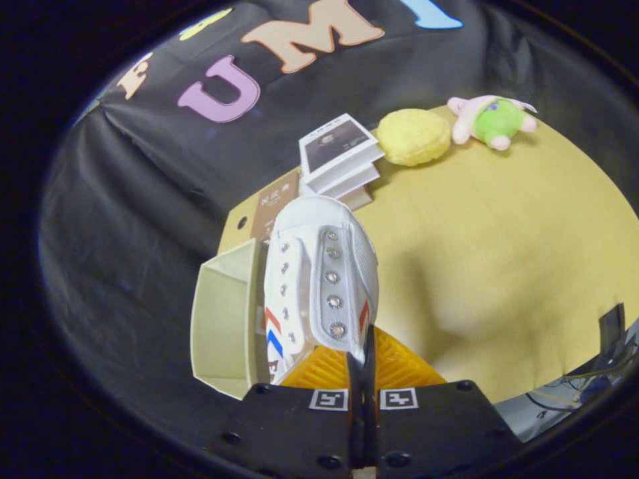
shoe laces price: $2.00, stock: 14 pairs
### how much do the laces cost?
$2.00

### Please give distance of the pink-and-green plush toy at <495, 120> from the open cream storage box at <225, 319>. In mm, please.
710 mm

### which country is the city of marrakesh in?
morocco

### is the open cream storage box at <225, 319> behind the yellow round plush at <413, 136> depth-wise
yes

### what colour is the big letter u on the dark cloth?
the letter u is purple.

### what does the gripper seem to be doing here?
it seems to be holding a shoe up over the table, maybe to put it in or take it out of a box.

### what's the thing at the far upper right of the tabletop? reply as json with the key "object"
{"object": "plush toy"}

